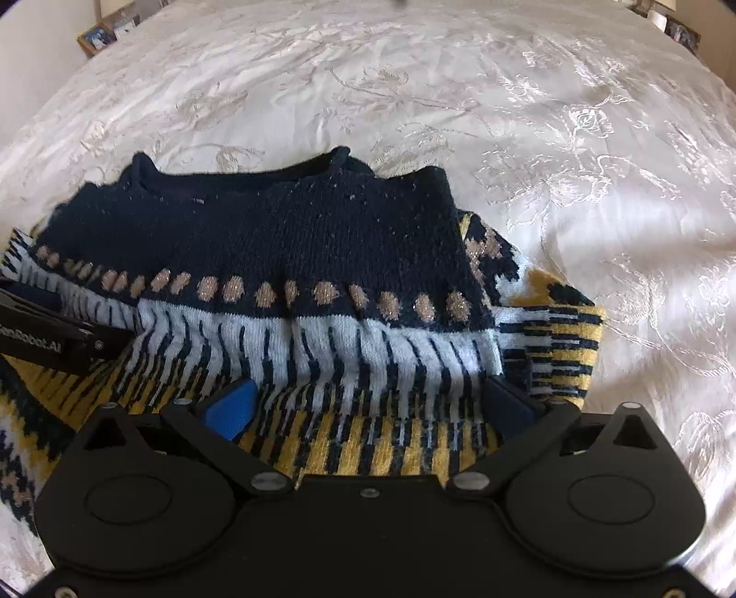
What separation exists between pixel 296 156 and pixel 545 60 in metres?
0.317

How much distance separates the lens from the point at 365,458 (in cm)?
11.4

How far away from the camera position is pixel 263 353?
137 millimetres

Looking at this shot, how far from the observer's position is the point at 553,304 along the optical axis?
13.8 cm

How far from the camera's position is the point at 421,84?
24.0 cm

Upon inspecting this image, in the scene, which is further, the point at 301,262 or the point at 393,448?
the point at 301,262

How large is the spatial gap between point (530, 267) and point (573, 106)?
20.3 cm

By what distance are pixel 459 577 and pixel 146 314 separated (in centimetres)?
16.9

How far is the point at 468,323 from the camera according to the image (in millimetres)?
131

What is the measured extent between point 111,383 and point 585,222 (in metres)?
0.267

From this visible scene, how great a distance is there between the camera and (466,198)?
6.83 inches

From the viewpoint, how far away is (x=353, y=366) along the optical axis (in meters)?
0.132

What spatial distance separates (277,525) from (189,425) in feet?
0.137

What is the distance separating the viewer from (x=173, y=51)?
389 mm

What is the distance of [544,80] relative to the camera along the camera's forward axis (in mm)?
251

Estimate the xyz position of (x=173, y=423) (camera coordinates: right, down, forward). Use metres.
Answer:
(-0.051, 0.030, 0.073)

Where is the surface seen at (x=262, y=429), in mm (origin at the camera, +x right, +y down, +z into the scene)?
(-43, 49, 124)

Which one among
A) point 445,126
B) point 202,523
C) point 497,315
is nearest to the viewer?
point 202,523

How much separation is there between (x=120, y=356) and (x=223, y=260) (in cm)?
7.8

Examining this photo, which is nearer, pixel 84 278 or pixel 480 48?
pixel 84 278

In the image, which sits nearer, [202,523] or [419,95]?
[202,523]

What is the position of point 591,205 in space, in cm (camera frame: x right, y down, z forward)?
(13.2, -5.9, 16.9)

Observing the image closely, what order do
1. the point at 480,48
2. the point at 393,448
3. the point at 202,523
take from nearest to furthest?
the point at 202,523 < the point at 393,448 < the point at 480,48
